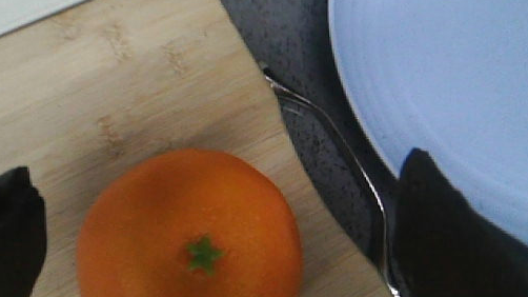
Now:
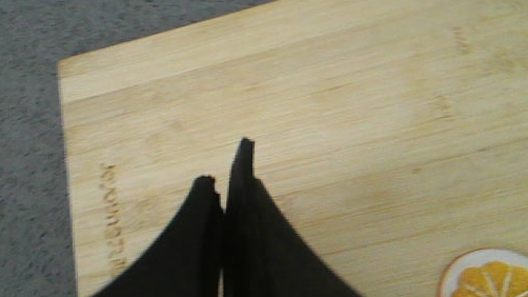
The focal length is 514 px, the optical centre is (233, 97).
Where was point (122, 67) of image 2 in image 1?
out of view
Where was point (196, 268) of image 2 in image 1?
on the gripper
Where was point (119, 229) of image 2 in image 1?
out of view
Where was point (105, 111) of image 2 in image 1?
out of view
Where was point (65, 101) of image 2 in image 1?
out of view
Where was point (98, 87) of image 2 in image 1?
out of view
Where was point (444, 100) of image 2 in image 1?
hidden
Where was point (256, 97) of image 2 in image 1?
out of view
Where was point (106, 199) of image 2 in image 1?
out of view
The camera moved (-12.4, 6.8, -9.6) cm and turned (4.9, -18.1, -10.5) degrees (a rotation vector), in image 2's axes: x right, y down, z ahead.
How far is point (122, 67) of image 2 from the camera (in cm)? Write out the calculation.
Same point in image 1: out of view, so can't triangulate
Depth ≈ 34.9 cm
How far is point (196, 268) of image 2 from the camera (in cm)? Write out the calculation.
Same point in image 1: it moves with the camera, so can't triangulate
Depth ≈ 8.0 cm
